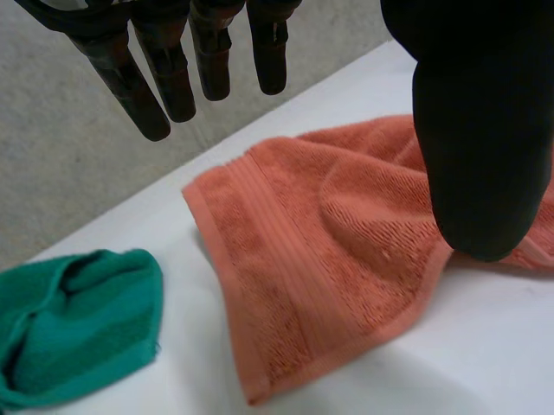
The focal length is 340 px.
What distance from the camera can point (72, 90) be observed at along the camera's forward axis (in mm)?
550

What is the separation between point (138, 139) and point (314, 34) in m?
0.462

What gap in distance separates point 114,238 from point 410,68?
0.545m

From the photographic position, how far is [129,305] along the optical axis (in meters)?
0.295

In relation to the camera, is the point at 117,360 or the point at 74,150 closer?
the point at 117,360

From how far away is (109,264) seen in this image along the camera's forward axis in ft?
1.144

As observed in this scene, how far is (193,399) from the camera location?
0.205m

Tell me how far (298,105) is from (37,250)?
21.24 inches

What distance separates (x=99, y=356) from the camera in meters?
0.257

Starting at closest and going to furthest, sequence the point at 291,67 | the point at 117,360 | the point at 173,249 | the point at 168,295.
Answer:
the point at 117,360
the point at 168,295
the point at 173,249
the point at 291,67

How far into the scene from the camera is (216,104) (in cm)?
68.2

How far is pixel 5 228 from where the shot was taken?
21.39 inches

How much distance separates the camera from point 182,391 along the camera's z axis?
21.3 cm

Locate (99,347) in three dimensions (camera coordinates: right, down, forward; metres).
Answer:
(-0.140, 0.108, 0.264)

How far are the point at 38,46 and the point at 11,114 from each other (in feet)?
0.369

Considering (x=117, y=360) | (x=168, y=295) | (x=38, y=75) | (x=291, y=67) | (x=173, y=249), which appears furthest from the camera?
(x=291, y=67)

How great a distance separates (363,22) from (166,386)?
897 mm

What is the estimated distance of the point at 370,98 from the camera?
1.719ft

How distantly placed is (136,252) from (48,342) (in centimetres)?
10.5

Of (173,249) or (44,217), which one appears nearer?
(173,249)

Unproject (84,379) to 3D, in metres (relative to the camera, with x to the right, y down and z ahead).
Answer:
(-0.139, 0.121, 0.242)

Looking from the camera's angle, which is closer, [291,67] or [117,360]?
[117,360]

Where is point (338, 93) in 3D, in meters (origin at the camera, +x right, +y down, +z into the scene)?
(0.112, -0.218, 0.633)
